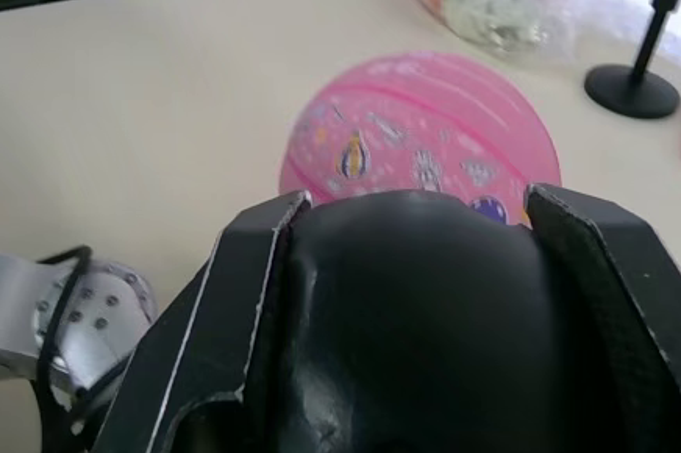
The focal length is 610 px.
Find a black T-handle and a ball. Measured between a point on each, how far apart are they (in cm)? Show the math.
Black T-handle: pixel (406, 364), depth ≈ 6.3 cm
Ball: pixel (413, 127), depth ≈ 31.7 cm
Gap in the image plane ≈ 4.7 cm
Depth gap = 31.7 − 6.3 = 25.4 cm
Straight-line distance = √(gap in the image plane² + depth gap²) = √(4.7² + 25.4²) = 25.8 cm
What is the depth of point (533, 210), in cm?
8.8
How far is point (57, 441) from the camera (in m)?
0.26
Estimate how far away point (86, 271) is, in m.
0.30
